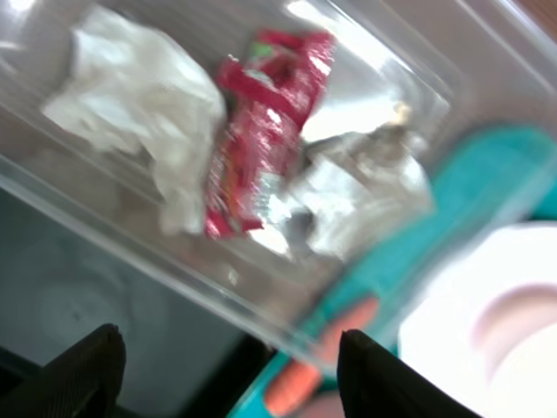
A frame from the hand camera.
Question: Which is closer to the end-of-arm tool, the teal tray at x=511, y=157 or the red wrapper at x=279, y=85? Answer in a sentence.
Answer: Of the teal tray at x=511, y=157 and the red wrapper at x=279, y=85, the one with less distance to the fingertips is the red wrapper.

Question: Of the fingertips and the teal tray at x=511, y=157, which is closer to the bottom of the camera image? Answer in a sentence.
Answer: The fingertips are closer to the bottom edge than the teal tray at x=511, y=157.

